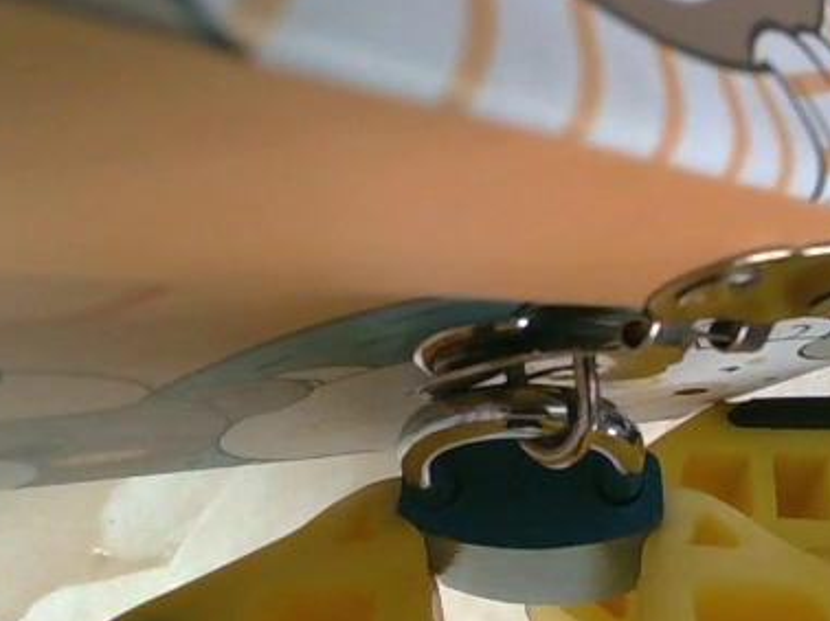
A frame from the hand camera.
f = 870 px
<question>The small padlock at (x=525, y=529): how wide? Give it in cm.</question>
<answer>2.5</answer>
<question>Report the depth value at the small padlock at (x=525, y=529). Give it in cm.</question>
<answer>7.9</answer>
